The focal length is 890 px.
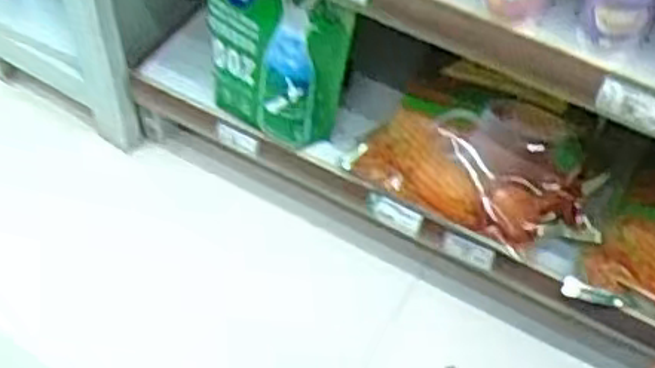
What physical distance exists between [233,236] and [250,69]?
10.27 inches

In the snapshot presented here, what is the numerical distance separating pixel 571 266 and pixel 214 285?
18.69 inches

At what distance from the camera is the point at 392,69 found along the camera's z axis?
44.28 inches

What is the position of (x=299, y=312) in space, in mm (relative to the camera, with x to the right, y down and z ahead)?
(-39, 177, 1236)

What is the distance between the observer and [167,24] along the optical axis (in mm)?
1169

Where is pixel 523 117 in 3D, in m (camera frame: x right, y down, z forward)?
(0.223, -0.075, 1.013)

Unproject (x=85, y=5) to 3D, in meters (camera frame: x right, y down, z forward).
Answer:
(-0.298, -0.220, 1.095)

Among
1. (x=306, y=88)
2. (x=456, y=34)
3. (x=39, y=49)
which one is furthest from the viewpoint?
(x=39, y=49)

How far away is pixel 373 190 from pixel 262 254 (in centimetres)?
21.8

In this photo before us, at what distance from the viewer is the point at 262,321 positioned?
48.70 inches

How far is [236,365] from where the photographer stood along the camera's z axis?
1.261 metres

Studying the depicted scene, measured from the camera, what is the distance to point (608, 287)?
0.995m

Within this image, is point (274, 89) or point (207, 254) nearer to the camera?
point (274, 89)

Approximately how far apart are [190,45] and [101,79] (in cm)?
12.6

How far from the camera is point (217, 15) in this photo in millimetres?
1020

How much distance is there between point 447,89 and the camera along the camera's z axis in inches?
41.57

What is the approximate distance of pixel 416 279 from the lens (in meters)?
1.171

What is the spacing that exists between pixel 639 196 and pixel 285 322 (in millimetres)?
500

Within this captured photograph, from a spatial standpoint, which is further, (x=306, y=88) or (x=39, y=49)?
(x=39, y=49)

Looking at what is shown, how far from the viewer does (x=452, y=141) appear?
101.8 cm

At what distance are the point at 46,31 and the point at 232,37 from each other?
0.893 feet

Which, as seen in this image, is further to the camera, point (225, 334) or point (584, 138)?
point (225, 334)

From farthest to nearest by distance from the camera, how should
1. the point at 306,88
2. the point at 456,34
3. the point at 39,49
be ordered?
1. the point at 39,49
2. the point at 306,88
3. the point at 456,34
